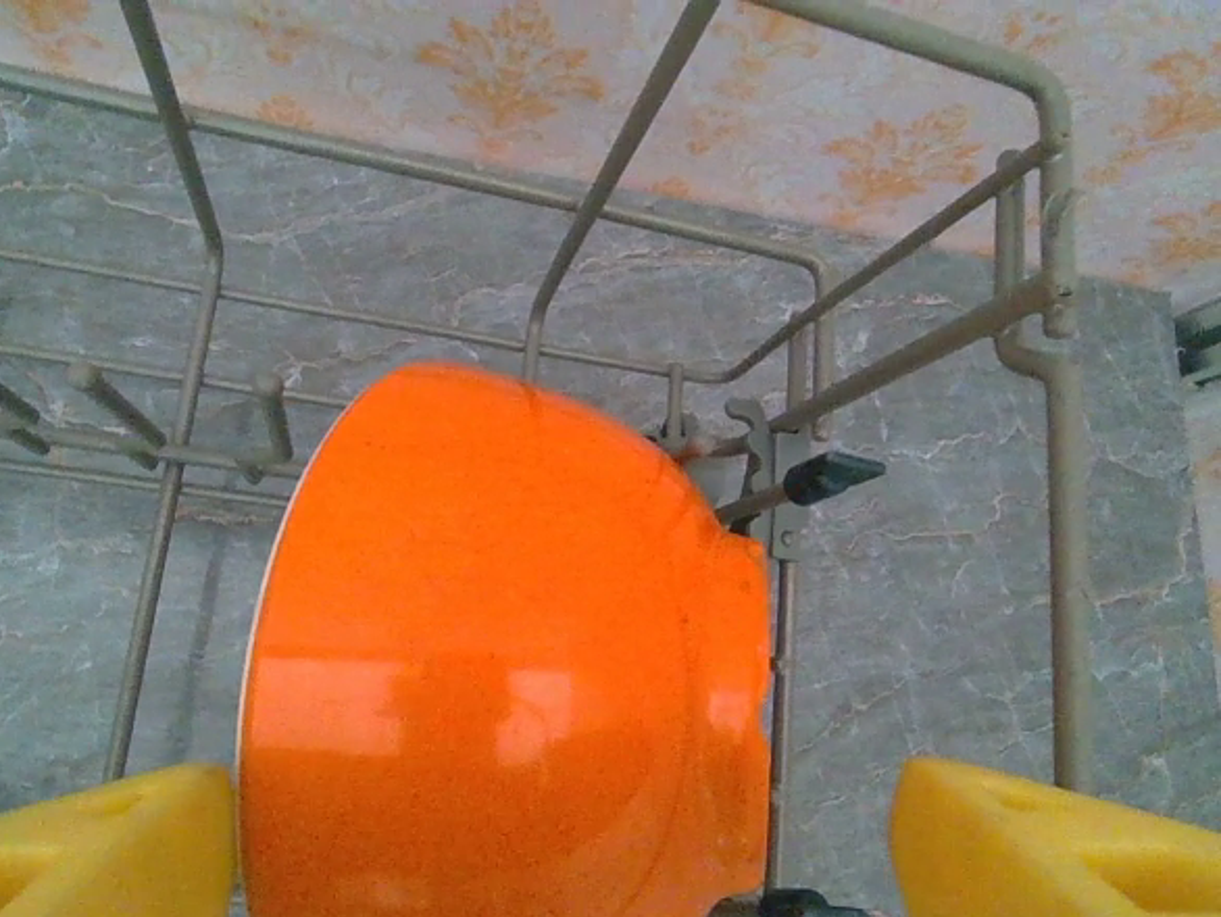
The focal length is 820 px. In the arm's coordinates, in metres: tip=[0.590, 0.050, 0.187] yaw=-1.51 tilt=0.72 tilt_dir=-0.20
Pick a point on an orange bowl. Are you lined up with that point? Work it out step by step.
Orange bowl: at (513, 688)
Going straight down, the gripper lands at: (548, 789)
Gap right in the image ≈ -0.005 m
Gap up in the image ≈ 0.012 m
Image right, in the arm's axes = (cos(yaw), sin(yaw)) = (cos(-1.51), sin(-1.51)) = (0.061, -0.998)
Image up, in the arm's axes = (-sin(yaw), cos(yaw)) = (0.998, 0.061)
Move = gap right * image right + gap up * image up = -0.005 * (0.061, -0.998) + 0.012 * (0.998, 0.061) = (0.012, 0.006) m
New position = tip + move = (0.590, 0.050) + (0.012, 0.006) = (0.602, 0.056) m
Distance to move = sqrt(0.012^2 + 0.006^2) = 0.013 m
Lined up (within 0.02 m)? 0.013 < 0.02, so yes
